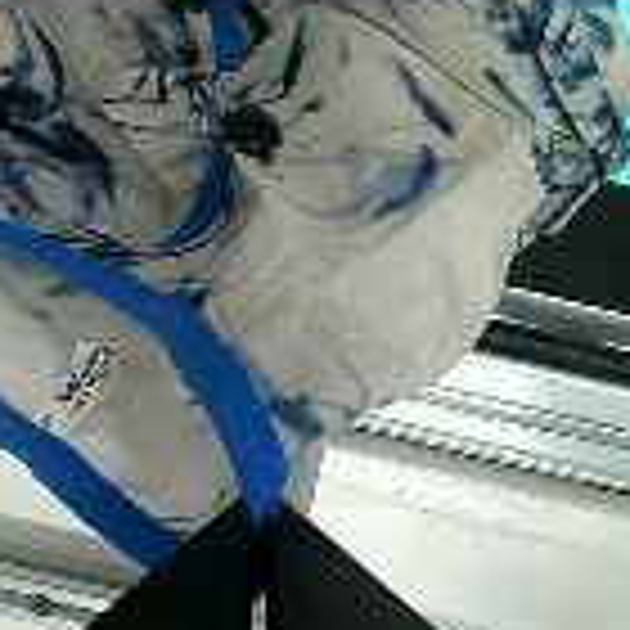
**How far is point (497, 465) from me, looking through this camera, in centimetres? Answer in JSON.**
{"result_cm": 36.4}

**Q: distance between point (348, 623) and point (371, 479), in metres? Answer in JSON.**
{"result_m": 0.255}

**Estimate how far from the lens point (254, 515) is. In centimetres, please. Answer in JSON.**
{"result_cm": 14.6}

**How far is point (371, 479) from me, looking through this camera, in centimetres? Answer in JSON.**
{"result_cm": 36.6}

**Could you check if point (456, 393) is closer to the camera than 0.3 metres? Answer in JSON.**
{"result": false}

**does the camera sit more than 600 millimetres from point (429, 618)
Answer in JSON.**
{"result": false}

